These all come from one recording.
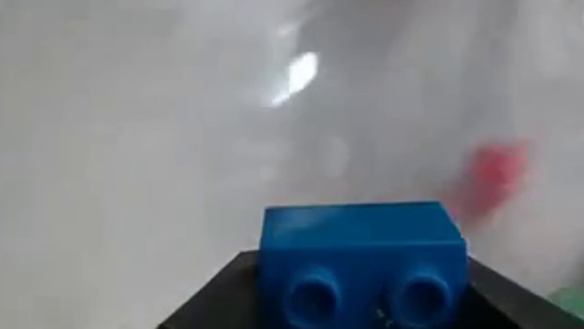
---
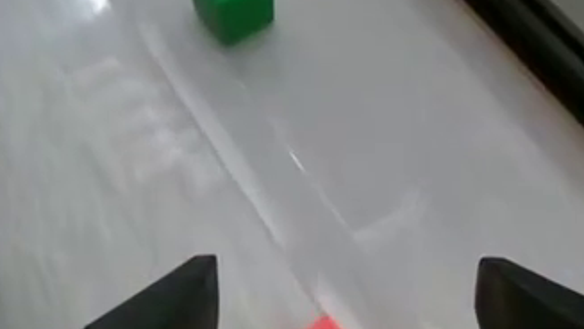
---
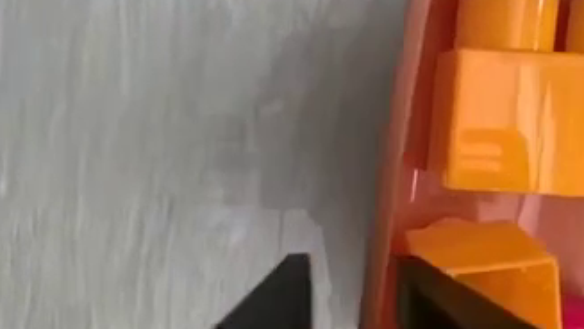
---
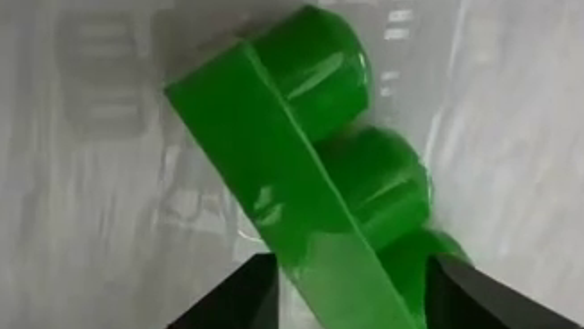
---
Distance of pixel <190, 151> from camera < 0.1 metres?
nope
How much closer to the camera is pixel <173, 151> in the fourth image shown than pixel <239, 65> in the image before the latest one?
0.041 metres
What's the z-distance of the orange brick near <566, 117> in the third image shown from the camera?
0.152 metres
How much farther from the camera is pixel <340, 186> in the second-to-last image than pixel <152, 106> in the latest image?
0.049 metres
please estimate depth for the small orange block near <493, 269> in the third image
0.140 metres
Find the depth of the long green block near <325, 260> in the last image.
0.126 metres
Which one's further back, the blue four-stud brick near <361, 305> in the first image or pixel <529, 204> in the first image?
pixel <529, 204> in the first image
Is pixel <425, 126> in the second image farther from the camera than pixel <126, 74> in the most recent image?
yep
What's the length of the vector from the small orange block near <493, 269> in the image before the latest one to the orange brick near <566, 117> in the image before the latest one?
0.046 metres
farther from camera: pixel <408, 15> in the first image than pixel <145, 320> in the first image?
yep
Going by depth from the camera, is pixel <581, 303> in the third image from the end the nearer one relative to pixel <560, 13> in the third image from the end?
yep
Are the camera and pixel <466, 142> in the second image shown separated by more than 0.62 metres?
nope
